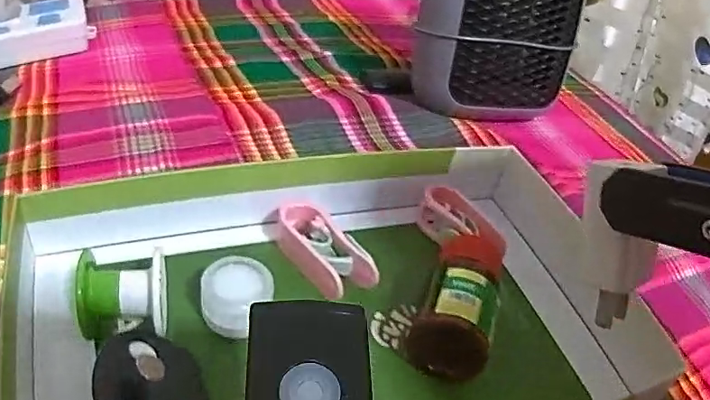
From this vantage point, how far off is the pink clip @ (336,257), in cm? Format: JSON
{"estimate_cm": 22.4}
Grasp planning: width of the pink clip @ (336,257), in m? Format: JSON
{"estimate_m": 0.025}
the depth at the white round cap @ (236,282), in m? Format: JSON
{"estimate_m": 0.204}
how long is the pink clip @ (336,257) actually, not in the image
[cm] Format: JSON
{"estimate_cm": 4.6}
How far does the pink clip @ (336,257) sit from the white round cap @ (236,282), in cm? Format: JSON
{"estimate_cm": 4.4}
